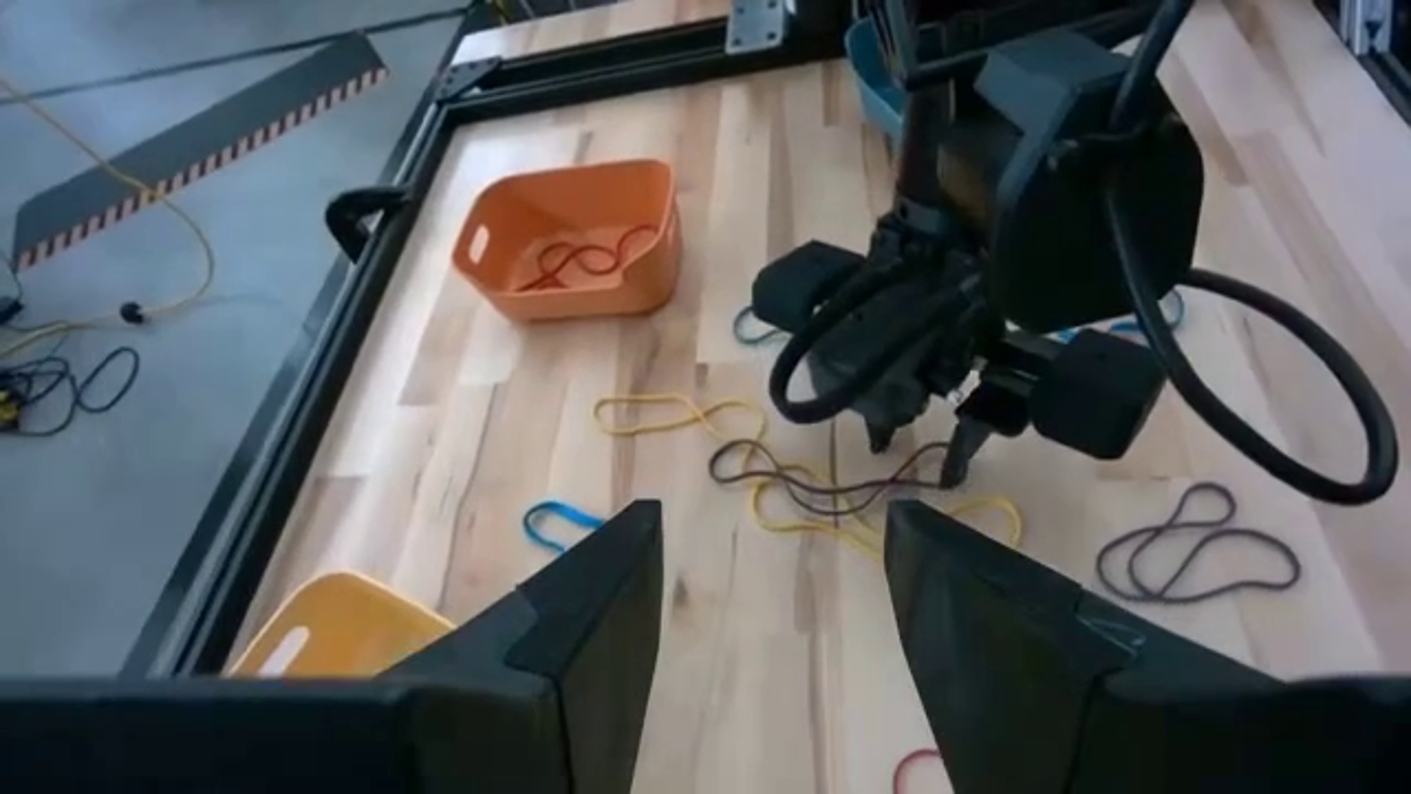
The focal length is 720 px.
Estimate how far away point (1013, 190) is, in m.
0.195
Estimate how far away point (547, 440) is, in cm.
45.8
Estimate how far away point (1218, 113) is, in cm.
48.5
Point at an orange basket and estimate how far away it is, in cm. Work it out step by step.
Position in the image: (569, 232)
Endpoints: (452, 257), (678, 232)
Size in pixels = sqrt((678 - 452)**2 + (257 - 232)**2) = 227 px
Physical size ~ 16.2 cm
Distance = focal length * physical size / size in pixels = 720 * 16.2 / 227 = 51.4 cm
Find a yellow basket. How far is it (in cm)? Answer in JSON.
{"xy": [345, 629], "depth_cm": 38.3}
